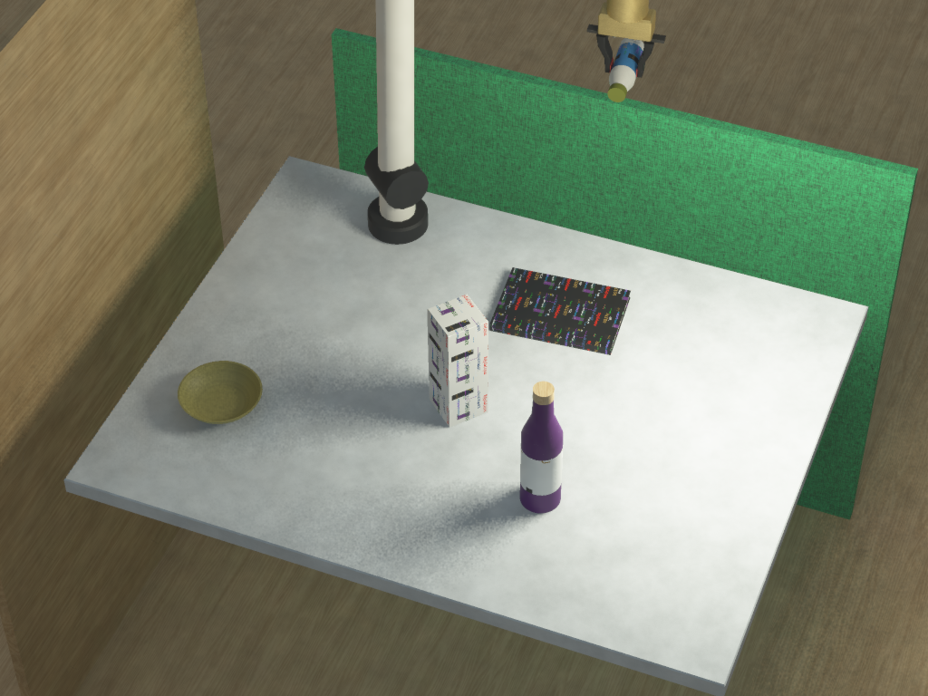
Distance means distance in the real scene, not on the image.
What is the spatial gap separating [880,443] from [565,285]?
1.075m

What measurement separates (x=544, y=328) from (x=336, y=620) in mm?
857

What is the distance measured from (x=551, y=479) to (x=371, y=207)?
68.4cm

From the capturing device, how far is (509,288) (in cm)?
342.2

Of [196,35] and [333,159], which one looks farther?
[333,159]

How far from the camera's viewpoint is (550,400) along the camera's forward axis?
9.746 feet

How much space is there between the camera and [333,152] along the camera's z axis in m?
4.852

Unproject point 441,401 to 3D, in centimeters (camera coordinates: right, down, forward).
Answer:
(-3.3, 8.0, 322.2)

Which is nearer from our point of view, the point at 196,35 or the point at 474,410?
the point at 474,410

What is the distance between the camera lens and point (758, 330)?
337.5 cm

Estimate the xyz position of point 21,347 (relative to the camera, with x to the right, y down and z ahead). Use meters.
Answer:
(-0.673, -0.001, 3.268)

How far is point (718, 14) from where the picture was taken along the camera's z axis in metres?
5.206

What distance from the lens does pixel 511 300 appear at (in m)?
3.403

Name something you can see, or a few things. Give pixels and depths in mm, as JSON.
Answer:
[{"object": "bottle", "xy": [624, 69], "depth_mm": 3533}, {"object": "bowl", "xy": [219, 391], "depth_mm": 3283}]

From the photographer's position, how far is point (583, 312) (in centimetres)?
338.3

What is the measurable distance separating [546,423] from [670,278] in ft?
1.813

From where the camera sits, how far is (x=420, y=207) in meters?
3.529

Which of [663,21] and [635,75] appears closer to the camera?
[635,75]
